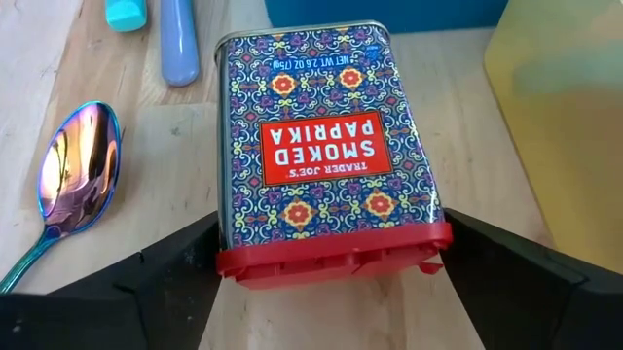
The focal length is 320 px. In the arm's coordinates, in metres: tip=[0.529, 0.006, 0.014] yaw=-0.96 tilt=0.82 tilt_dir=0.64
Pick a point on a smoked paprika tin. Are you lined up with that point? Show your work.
Smoked paprika tin: at (326, 146)
Spot straight below the gripper: (340, 226)
Gap right in the picture ≈ -0.004 m
Gap up in the picture ≈ 0.013 m
Picture right, in the arm's axes = (cos(yaw), sin(yaw)) = (cos(-0.96), sin(-0.96)) = (0.574, -0.819)
Picture up, in the arm's axes = (-sin(yaw), cos(yaw)) = (0.819, 0.574)
Move = gap right × picture right + gap up × picture up = -0.004 × (0.574, -0.819) + 0.013 × (0.819, 0.574) = (0.008, 0.011) m
Goal = tip + move = (0.529, 0.006) + (0.008, 0.011) = (0.537, 0.017) m
Distance to move = √(0.008² + 0.011²) = 0.014 m
Lined up (within 0.02 m)? 0.014 < 0.02, so yes
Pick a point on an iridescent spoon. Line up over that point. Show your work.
Iridescent spoon: at (73, 175)
Spot straight below the gripper: (340, 226)
Gap right in the picture ≈ -0.100 m
Gap up in the picture ≈ 0.019 m
Picture right, in the arm's axes = (cos(yaw), sin(yaw)) = (cos(-0.96), sin(-0.96)) = (0.574, -0.819)
Picture up, in the arm's axes = (-sin(yaw), cos(yaw)) = (0.819, 0.574)
Move = gap right × picture right + gap up × picture up = -0.100 × (0.574, -0.819) + 0.019 × (0.819, 0.574) = (-0.042, 0.093) m
Goal = tip + move = (0.529, 0.006) + (-0.042, 0.093) = (0.487, 0.099) m
Distance to move = √((-0.042)² + 0.093²) = 0.102 m
Lined up before moving (within 0.02 m)? 0.102 ≥ 0.02, so no
